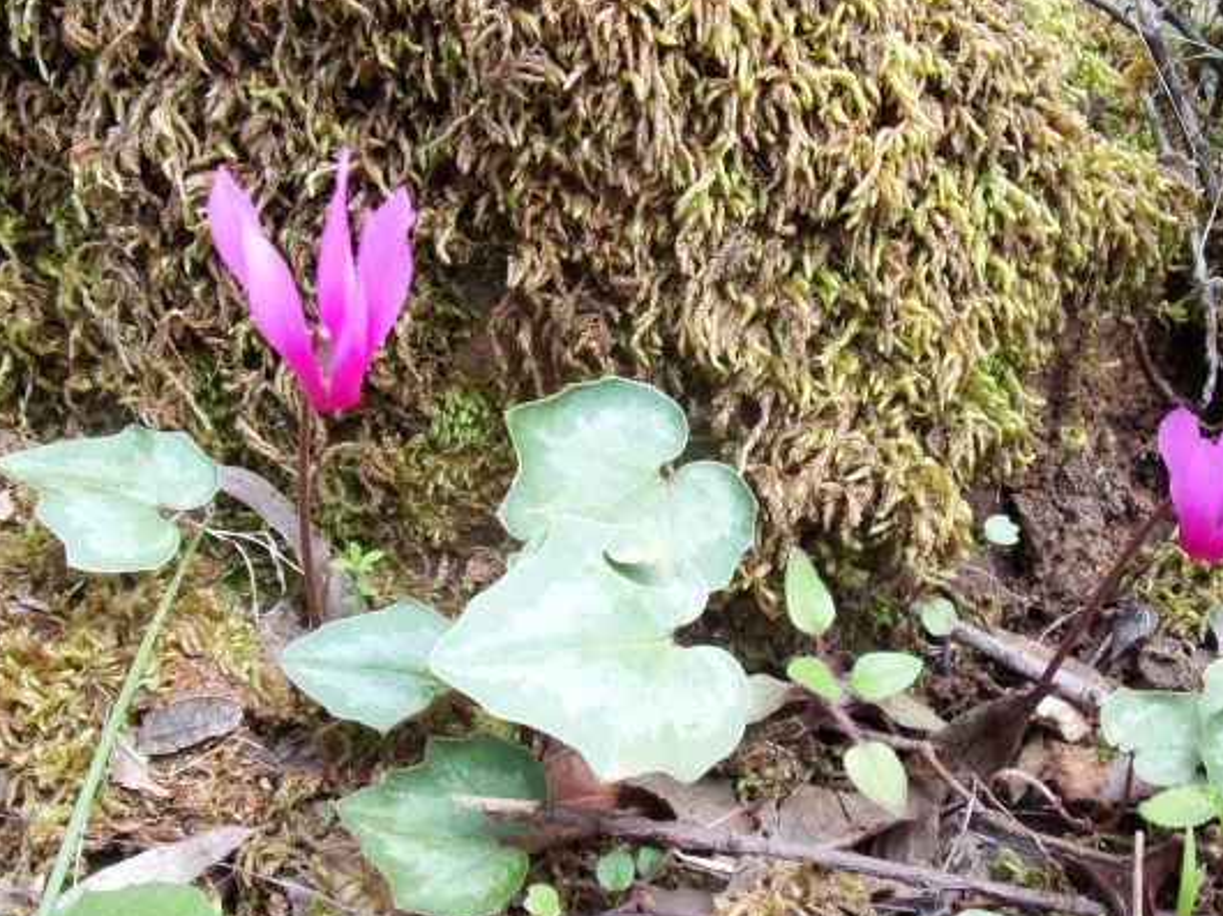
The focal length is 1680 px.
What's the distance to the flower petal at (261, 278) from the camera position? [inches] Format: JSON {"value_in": 7.0}
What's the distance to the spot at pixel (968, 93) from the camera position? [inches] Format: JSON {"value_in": 9.3}
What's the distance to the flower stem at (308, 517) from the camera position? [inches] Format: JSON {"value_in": 7.9}
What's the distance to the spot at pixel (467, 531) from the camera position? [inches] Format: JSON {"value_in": 9.3}
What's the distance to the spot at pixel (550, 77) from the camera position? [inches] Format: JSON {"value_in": 8.5}
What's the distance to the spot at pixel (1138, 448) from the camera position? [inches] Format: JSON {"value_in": 10.3}
